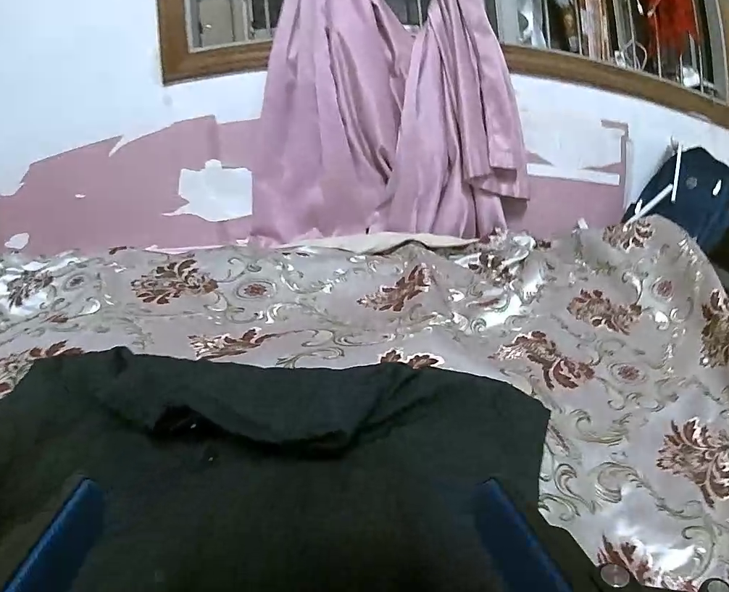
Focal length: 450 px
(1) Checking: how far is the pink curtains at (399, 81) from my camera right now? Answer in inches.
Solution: It's about 38.6 in away.
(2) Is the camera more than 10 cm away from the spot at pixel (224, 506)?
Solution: Yes.
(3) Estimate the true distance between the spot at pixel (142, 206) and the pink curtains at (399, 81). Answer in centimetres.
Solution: I get 76.3 cm.
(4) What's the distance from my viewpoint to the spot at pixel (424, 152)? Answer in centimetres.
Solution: About 100.6 cm from the camera.
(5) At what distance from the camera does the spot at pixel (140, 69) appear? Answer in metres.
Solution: 0.978 m from the camera.
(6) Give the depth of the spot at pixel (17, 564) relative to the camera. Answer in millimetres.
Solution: About 53 mm from the camera.
